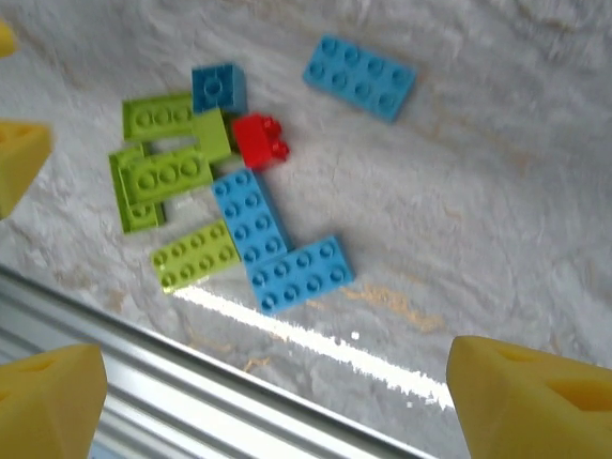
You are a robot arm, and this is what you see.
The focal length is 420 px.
### Is the small blue brick at (218,83) less than 50 cm from where the fingers end?
yes

